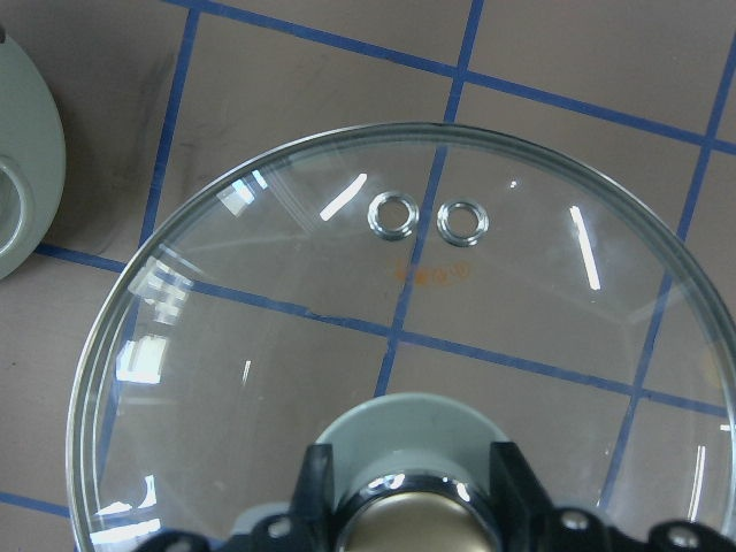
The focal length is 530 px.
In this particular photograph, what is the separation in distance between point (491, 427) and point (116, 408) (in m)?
0.16

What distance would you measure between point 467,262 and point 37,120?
14.48 inches

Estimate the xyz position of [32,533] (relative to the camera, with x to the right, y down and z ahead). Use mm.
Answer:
(-323, 246, 497)

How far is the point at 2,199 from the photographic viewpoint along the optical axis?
0.40 m

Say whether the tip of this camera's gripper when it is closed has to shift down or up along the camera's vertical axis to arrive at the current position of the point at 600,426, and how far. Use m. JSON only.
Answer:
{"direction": "down", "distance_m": 0.072}

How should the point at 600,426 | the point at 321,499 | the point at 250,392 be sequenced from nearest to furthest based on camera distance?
the point at 321,499 → the point at 250,392 → the point at 600,426

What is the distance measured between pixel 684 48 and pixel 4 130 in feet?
1.83

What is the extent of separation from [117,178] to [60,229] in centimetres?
6.9

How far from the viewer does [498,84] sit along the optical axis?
468 millimetres

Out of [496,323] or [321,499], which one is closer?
[321,499]

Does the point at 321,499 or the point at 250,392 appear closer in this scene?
the point at 321,499

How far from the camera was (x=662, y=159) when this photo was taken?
47.8cm

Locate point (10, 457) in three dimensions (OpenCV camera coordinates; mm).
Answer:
(-337, 171, 489)

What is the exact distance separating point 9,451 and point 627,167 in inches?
24.51

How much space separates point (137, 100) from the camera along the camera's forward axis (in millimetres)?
460

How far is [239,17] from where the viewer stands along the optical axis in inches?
17.95

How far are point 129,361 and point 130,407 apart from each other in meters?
0.02

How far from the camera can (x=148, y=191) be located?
0.47 metres

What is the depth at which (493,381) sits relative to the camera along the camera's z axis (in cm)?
49.4

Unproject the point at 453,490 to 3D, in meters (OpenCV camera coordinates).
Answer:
(0.019, 0.053, 0.130)

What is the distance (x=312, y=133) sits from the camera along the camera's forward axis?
47.3 centimetres

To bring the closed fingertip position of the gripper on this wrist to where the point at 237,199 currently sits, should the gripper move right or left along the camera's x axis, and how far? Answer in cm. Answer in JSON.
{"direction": "left", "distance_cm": 6.6}

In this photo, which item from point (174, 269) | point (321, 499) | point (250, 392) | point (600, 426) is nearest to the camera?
point (321, 499)

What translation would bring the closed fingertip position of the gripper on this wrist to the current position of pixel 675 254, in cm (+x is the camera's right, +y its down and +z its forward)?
(10.4, -6.7, 4.3)

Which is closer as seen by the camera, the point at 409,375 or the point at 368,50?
the point at 368,50

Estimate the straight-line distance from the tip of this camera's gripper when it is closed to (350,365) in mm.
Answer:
319

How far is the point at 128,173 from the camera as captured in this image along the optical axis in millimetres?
466
